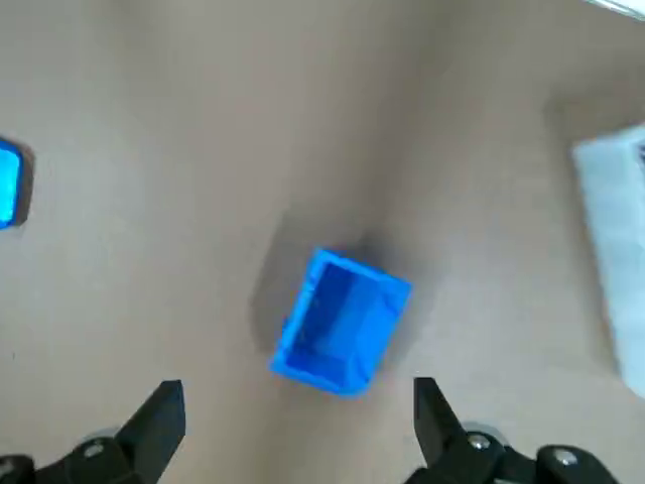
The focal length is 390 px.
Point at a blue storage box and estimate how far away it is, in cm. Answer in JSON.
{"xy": [341, 323], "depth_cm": 52.2}
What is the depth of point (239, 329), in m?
0.52
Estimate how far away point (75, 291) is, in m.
0.51
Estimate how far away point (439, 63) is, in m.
0.47
